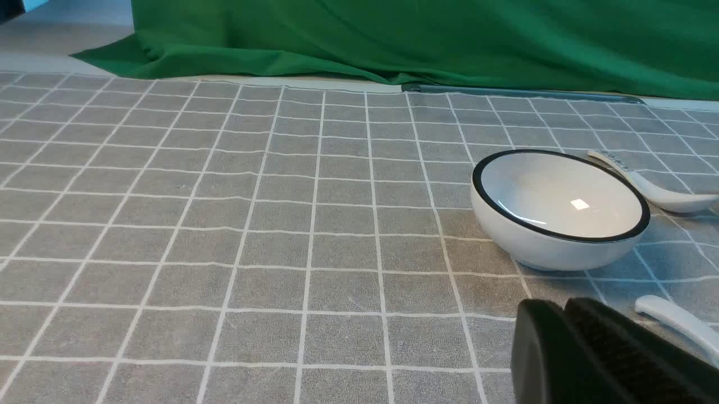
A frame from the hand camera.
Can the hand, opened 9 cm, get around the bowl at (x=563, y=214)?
no
